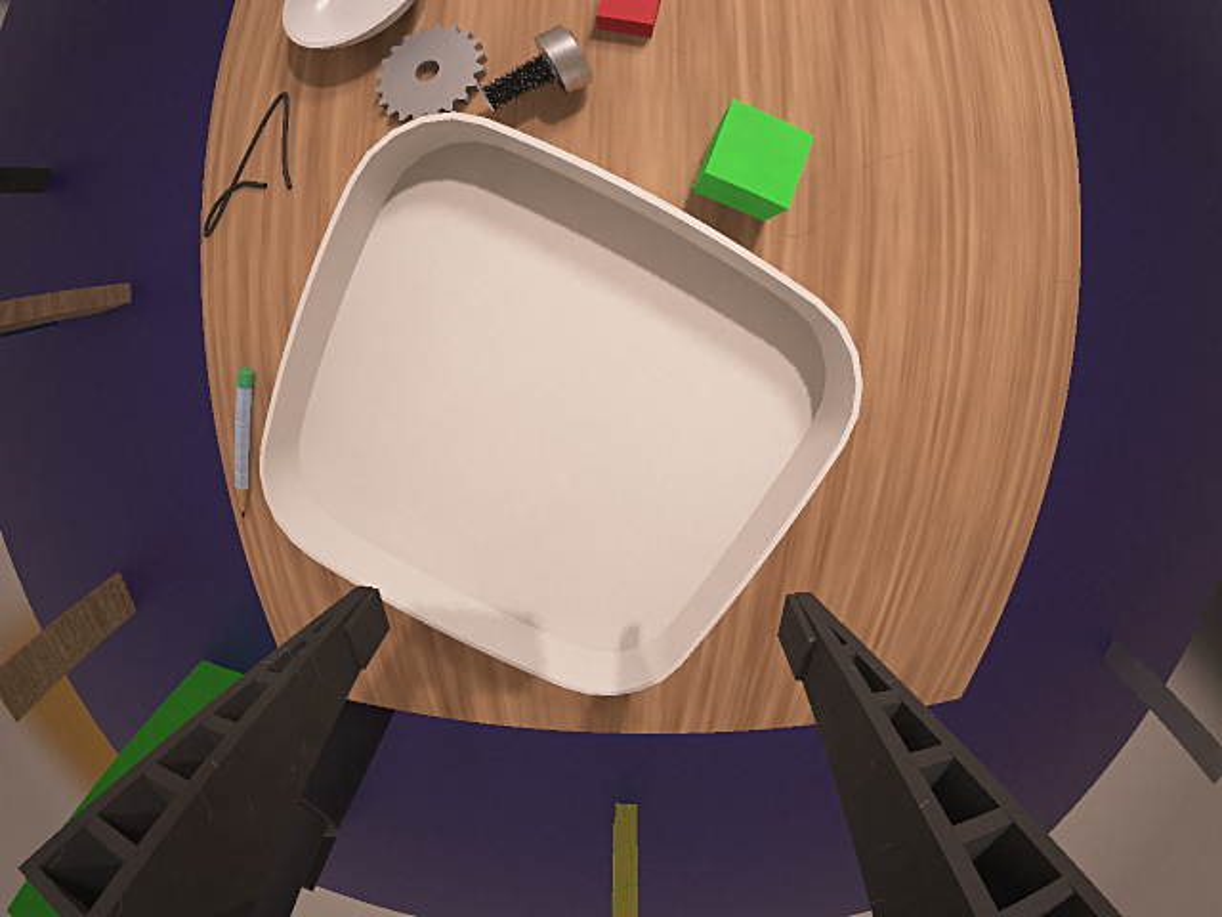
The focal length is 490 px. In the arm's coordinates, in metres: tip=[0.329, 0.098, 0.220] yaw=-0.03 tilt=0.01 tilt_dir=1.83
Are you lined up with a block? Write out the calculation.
Block: at (753, 161)
Going straight down, the gripper lands at: (600, 450)
Offset right in the image ≈ 0.058 m
Offset up in the image ≈ 0.122 m
Image right, in the arm's axes = (cos(yaw), sin(yaw)) = (cos(-0.03), sin(-0.03)) = (1.000, -0.030)
Image up, in the arm's axes = (-sin(yaw), cos(yaw)) = (0.030, 1.000)
Move = offset right × image right + offset up × image up = 0.058 × (1.000, -0.030) + 0.122 × (0.030, 1.000) = (0.062, 0.120) m
Goal = tip + move = (0.329, 0.098) + (0.062, 0.120) = (0.391, 0.218) m
Length of the move = √(0.062² + 0.120²) = 0.135 m
Lined up (within 0.02 m)? 0.135 ≥ 0.02, so no
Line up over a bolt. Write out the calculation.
Bolt: at (543, 69)
Going straight down, the gripper lands at: (600, 450)
Offset right in the image ≈ -0.020 m
Offset up in the image ≈ 0.165 m
Image right, in the arm's axes = (cos(yaw), sin(yaw)) = (cos(-0.03), sin(-0.03)) = (1.000, -0.030)
Image up, in the arm's axes = (-sin(yaw), cos(yaw)) = (0.030, 1.000)
Move = offset right × image right + offset up × image up = -0.020 × (1.000, -0.030) + 0.165 × (0.030, 1.000) = (-0.015, 0.166) m
Goal = tip + move = (0.329, 0.098) + (-0.015, 0.166) = (0.314, 0.264) m
Length of the move = √((-0.015)² + 0.166²) = 0.167 m
Lined up before moving (within 0.02 m)? 0.167 ≥ 0.02, so no
